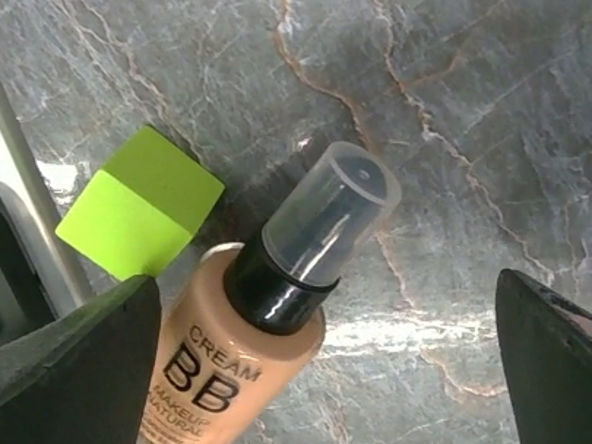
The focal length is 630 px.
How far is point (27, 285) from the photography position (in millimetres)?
189

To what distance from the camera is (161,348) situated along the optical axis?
14.9cm

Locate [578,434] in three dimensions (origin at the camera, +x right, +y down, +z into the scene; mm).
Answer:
(45, 34, 98)

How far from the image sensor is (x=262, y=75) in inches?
5.69

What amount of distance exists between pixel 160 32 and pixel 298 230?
0.184 ft

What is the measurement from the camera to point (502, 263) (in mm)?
157

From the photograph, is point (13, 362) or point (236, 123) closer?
point (13, 362)

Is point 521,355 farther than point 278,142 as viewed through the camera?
No

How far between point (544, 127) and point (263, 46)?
0.214 feet

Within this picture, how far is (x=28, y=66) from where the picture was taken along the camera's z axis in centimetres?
15.6

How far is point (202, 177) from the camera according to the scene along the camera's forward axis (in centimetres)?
15.6

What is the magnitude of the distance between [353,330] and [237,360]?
4.8 centimetres

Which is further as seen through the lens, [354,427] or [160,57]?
[354,427]

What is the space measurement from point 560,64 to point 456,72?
22 mm

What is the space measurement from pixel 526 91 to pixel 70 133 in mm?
111

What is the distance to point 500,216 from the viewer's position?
0.495ft

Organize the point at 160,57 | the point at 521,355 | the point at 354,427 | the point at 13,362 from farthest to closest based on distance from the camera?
the point at 354,427 → the point at 160,57 → the point at 521,355 → the point at 13,362

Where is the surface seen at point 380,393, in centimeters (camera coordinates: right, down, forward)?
(2.6, 5.1, 18.9)

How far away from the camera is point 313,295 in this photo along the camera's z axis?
13.9 centimetres

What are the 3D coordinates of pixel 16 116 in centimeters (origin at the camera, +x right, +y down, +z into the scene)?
(-7.1, -2.7, 16.4)

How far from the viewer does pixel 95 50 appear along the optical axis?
5.90 inches

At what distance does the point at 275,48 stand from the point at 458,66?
1.59 inches

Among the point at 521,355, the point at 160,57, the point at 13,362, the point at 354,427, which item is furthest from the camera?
the point at 354,427
